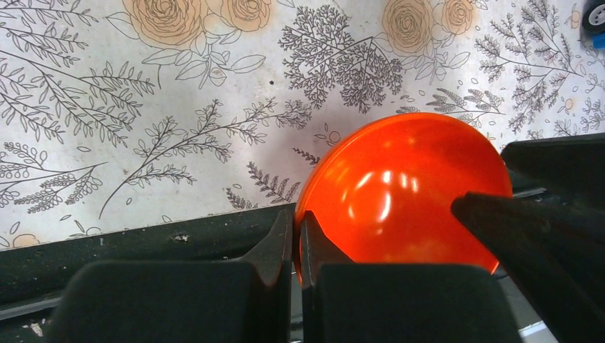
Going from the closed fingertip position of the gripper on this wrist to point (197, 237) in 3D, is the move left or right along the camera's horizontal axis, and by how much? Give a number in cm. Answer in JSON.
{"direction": "left", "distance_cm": 6.1}

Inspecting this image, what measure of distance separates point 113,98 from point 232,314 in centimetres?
16.2

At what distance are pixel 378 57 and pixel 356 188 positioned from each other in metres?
0.09

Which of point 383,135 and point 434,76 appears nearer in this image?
point 383,135

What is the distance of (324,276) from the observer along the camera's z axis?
0.03 meters

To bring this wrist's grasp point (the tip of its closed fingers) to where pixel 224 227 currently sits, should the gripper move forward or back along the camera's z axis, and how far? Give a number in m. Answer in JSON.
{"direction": "forward", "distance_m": 0.036}

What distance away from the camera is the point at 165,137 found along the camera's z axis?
16.5 cm

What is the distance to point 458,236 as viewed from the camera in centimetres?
16.9

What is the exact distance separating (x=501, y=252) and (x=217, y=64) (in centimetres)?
16.8

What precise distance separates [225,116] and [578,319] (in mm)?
180

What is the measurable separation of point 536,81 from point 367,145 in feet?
0.63

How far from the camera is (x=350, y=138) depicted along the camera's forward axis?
0.13 m

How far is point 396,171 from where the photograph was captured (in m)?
0.17

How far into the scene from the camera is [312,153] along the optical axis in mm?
193

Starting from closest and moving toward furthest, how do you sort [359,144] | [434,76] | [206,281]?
[206,281] < [359,144] < [434,76]

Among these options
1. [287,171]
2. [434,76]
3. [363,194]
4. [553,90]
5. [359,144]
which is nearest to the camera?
[359,144]

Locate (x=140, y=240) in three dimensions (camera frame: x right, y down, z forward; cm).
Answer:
(-9.2, 3.7, 17.1)

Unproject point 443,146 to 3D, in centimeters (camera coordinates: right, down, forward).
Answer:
(7.0, -1.4, 15.3)

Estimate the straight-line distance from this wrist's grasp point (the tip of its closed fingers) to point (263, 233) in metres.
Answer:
0.05

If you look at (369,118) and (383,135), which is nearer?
(383,135)

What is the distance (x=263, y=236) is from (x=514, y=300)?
0.23 m

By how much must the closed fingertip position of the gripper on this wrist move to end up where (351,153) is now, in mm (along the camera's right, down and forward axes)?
(25, -29, 1)

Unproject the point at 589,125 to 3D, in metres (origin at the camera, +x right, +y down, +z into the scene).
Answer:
(0.256, -0.044, 0.272)

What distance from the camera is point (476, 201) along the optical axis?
134 mm

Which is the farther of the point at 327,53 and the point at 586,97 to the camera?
the point at 586,97

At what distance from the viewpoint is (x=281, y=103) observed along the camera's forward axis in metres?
0.18

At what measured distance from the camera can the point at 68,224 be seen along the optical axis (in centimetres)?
15.6
